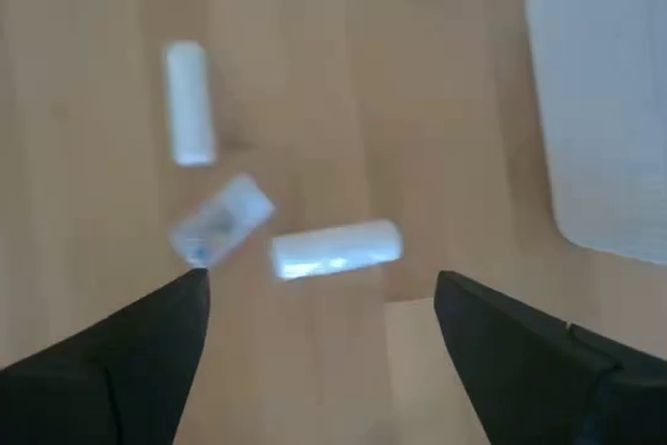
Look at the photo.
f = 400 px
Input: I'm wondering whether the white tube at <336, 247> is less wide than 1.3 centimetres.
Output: nope
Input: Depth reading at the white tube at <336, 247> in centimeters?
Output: 25
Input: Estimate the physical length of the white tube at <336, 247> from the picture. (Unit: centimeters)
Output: 8
